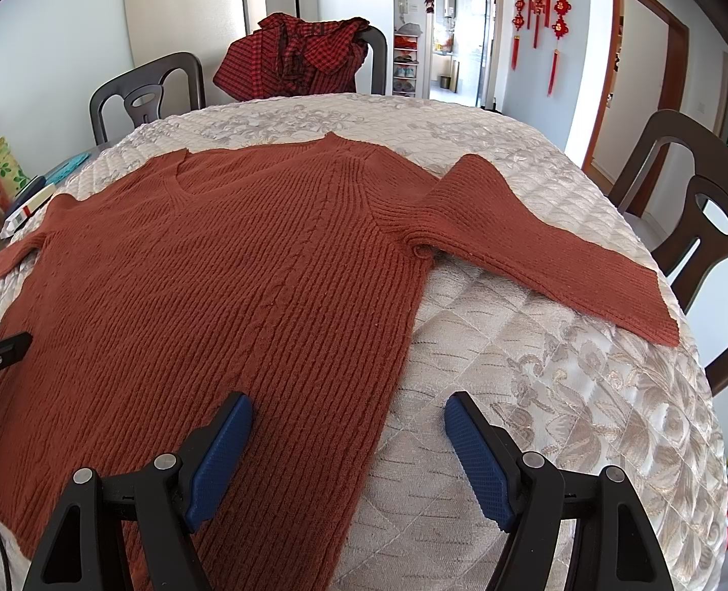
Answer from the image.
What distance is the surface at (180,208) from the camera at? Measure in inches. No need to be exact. Estimated at 8 inches.
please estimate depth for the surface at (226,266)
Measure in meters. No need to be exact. 0.15 meters, roughly.
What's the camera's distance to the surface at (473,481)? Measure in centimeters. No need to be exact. I'd say 8 centimeters.
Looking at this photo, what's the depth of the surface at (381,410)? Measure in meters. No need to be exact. 0.11 meters from the camera.
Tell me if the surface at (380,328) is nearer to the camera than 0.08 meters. no
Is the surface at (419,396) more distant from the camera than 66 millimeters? yes
